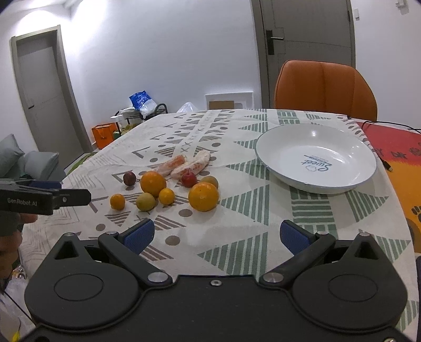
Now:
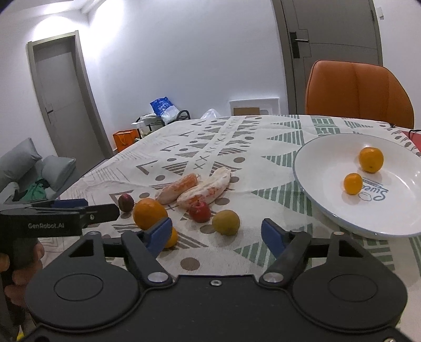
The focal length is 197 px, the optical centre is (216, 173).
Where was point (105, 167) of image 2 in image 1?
[101, 155]
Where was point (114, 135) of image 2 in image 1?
[93, 128]
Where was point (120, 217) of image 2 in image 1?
[125, 189]
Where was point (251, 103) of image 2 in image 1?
[226, 97]
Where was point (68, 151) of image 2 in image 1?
[49, 146]
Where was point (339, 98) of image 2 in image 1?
[305, 93]
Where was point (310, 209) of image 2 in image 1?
[268, 175]
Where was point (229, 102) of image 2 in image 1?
[205, 95]
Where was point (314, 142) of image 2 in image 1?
[274, 130]
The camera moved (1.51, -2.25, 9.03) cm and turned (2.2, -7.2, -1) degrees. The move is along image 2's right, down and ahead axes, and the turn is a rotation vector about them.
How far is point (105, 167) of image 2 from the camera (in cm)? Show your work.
Match in image 1: (101, 155)
Lens distortion: too large to triangulate
Depth by eye ≈ 41.2 cm
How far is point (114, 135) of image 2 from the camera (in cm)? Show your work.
Match in image 1: (93, 128)
Lens distortion: too large to triangulate
Depth by eye ≈ 241.6 cm
